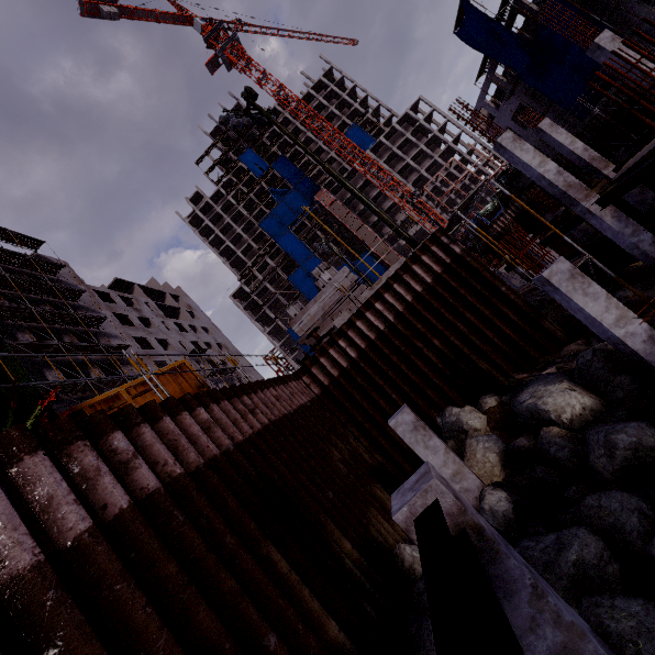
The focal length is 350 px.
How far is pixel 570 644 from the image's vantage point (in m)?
3.33

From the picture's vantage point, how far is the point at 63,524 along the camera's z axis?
306 cm

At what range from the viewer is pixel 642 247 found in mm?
12521

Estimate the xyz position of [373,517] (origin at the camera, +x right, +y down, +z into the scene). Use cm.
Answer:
(107, 454, 856)

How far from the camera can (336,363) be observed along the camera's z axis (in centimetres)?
1367

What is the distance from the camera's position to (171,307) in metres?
57.9

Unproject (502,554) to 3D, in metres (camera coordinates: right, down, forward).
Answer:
(1.67, 2.18, 3.47)

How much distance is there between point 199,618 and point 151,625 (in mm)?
553

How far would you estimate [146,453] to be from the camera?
455 cm

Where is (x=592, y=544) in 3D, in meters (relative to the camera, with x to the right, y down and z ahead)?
(4.05, 3.32, 5.57)

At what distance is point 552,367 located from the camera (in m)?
11.2

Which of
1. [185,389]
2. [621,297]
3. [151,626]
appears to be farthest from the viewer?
[621,297]

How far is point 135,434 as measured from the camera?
4621mm

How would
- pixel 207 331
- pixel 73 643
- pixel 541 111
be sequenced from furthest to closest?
pixel 207 331 → pixel 541 111 → pixel 73 643

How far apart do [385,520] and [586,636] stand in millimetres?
6414

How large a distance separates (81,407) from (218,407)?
9.83 feet

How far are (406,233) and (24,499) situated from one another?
13.3 m

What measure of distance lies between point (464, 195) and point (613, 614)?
74.0 meters

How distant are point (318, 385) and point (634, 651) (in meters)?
10.4

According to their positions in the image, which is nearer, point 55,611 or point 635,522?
point 55,611

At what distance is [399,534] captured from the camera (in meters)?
9.22

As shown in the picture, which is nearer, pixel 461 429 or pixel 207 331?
pixel 461 429

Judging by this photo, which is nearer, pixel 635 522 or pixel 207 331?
pixel 635 522
